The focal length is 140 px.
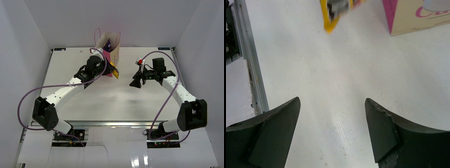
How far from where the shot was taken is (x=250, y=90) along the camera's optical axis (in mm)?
390

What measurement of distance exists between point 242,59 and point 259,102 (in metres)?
0.156

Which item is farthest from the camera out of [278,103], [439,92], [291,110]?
[278,103]

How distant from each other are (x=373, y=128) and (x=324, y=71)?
0.250 metres

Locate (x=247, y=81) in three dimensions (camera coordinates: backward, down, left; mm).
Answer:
(-399, -13, 265)

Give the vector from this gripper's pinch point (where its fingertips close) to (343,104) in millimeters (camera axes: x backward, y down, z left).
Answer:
(-167, 25, -19)

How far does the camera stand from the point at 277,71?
1.252 feet

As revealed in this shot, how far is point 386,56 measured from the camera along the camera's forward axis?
0.316 m

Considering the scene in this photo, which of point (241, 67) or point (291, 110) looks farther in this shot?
point (241, 67)

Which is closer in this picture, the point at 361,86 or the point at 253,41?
the point at 361,86

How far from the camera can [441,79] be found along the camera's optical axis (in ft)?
0.910

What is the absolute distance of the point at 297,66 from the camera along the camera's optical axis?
370 millimetres

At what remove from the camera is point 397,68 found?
0.996 ft

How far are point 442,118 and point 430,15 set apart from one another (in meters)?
0.203

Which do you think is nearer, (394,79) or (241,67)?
(394,79)

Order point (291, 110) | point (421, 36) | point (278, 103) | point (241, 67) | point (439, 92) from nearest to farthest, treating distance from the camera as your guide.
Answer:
1. point (291, 110)
2. point (439, 92)
3. point (421, 36)
4. point (278, 103)
5. point (241, 67)

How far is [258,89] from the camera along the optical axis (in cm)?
38.7

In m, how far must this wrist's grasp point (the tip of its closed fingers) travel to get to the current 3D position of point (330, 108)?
0.176

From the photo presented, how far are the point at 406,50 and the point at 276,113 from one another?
30.5cm

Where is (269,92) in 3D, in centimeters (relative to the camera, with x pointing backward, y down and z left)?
(-37.2, 1.9, 18.6)

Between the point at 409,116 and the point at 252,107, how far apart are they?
0.394 meters

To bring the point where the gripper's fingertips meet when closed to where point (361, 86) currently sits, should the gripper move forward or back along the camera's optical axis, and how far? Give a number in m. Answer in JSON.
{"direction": "forward", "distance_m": 0.166}

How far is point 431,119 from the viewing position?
26.6cm

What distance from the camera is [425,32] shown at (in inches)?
12.03

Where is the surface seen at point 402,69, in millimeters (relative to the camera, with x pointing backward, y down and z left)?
(-300, -36, -142)

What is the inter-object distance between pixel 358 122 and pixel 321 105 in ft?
0.311

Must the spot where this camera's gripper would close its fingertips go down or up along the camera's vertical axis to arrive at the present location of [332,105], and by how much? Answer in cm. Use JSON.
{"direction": "down", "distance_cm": 2.9}
